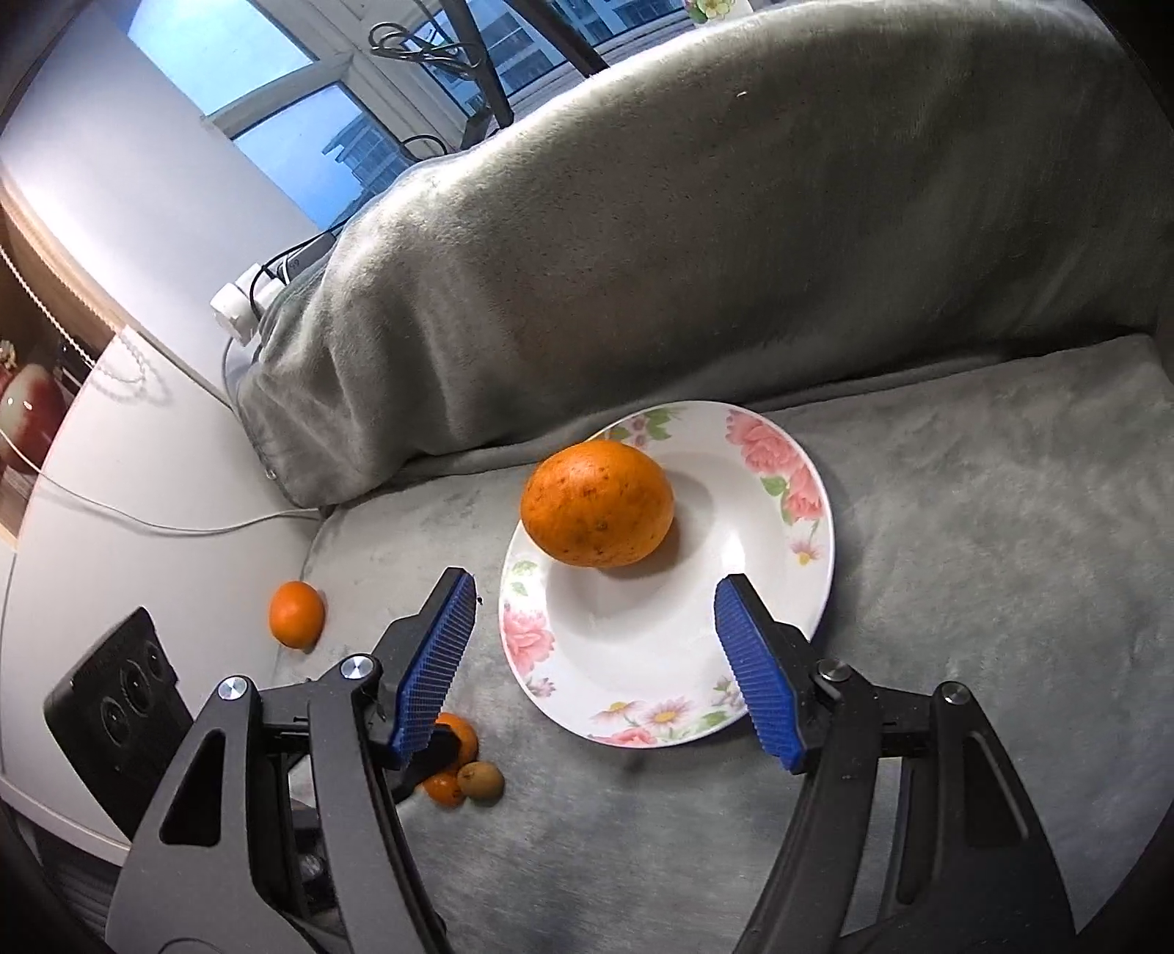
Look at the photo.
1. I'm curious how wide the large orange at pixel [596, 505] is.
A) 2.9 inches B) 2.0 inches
A
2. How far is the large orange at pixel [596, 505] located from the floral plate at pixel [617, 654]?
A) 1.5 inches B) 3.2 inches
B
